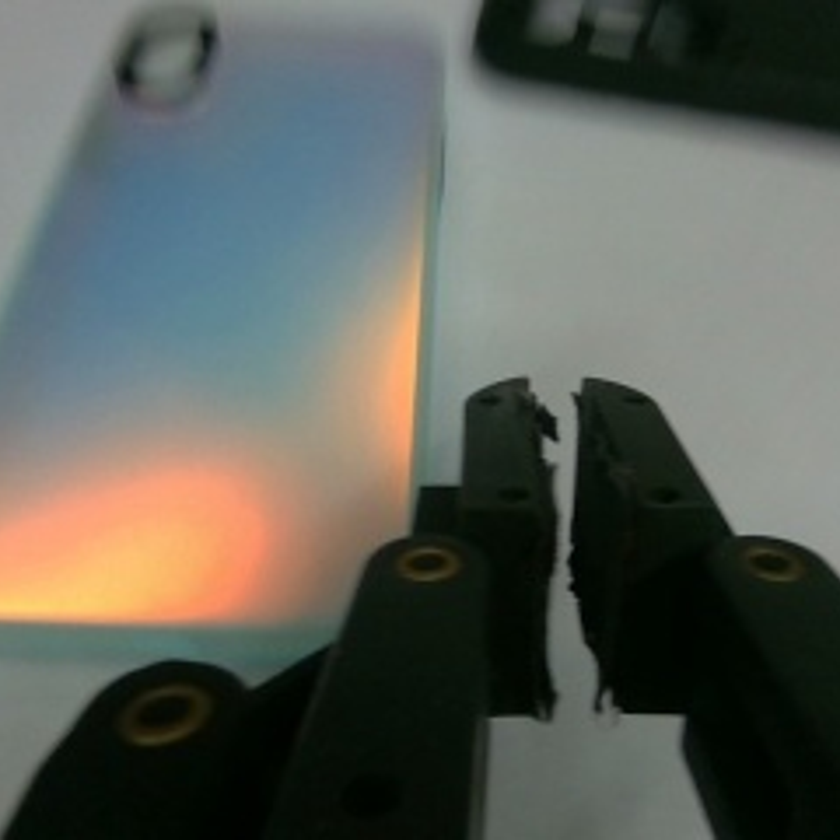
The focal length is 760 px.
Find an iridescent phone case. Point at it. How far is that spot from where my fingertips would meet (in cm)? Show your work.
Where the fingertips would meet: at (547, 471), depth ≈ 11.4 cm
Iridescent phone case: at (169, 495), depth ≈ 12.3 cm
Forward = object depth - fingertip depth = 12.3 - 11.4 = 0.9 cm
Right of the fingertips ≈ -6.1 cm
Down from the fingertips ≈ 0.5 cm
Total distance = √(forward² + right² + down²) = √(0.9² + (-6.1)² + 0.5²) = 6.2 cm
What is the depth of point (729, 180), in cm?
17.5
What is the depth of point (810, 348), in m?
0.153
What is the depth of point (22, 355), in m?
0.134
